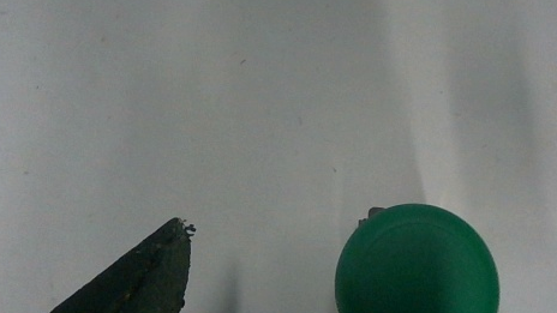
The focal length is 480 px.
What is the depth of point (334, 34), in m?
0.210
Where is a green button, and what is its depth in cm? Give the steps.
Pixel: (415, 277)
Endpoints: (335, 289), (498, 289)
Size in pixels = 498 − 335 = 163 px
Real size ≈ 3.7 cm
Distance from the camera = focal length × real size / size in pixels = 480 × 3.7 / 163 = 10.9 cm
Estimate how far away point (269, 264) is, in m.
0.183
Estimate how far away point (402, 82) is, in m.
0.204
